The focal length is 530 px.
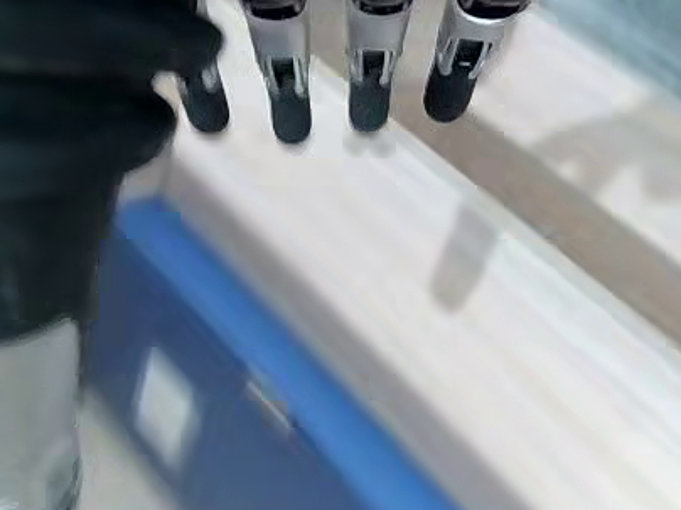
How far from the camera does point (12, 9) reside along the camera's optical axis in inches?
1.54

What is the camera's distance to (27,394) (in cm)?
5.5

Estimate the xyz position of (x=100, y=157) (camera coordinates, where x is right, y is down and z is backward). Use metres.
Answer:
(-0.024, -0.010, -0.050)

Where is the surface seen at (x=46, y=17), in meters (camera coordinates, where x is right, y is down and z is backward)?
(-0.025, -0.020, -0.041)

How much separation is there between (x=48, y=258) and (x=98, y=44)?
0.070 feet

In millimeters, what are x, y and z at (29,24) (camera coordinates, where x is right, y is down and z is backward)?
(-26, -19, -40)

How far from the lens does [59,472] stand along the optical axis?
0.07 meters

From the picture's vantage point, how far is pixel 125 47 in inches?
1.91

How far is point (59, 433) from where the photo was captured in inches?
2.49

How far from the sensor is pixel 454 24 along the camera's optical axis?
141mm

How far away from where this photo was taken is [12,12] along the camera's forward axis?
39 mm

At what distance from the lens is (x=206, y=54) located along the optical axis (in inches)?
2.41

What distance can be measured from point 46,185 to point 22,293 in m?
0.01

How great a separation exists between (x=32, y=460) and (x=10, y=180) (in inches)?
1.48

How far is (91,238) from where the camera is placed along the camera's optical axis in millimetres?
56

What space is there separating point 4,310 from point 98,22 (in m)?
0.03
